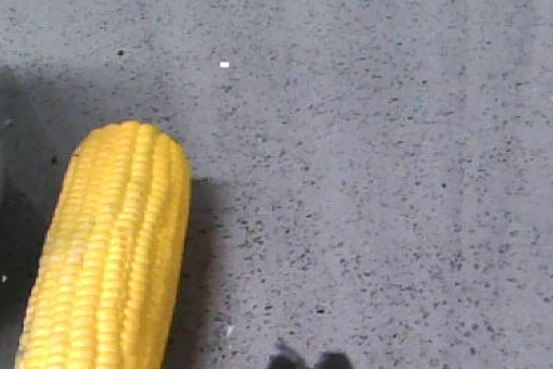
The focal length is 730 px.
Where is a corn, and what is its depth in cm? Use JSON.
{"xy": [101, 301], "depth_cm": 23.8}
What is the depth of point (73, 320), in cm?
23.1
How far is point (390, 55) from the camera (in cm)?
40.2
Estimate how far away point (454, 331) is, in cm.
26.9
